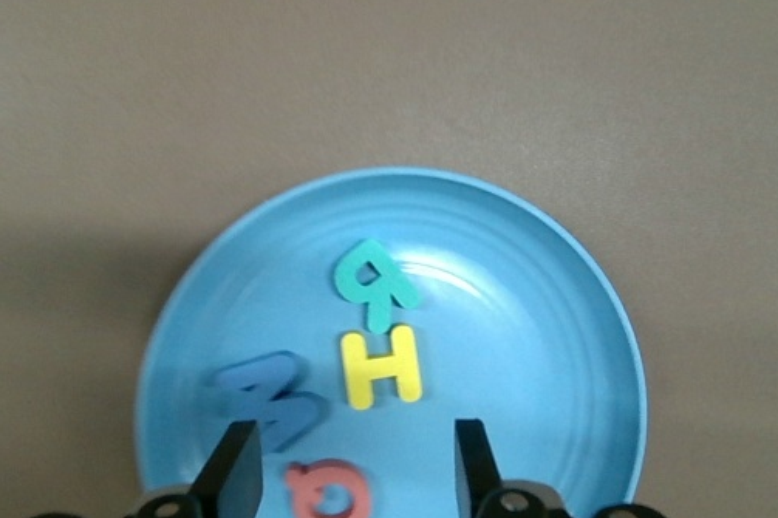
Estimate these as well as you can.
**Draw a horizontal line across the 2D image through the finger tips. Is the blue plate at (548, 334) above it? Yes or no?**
yes

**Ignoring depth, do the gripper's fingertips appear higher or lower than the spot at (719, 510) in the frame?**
higher

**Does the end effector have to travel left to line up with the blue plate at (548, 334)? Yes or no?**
no

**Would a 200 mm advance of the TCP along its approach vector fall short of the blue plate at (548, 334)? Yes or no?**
no

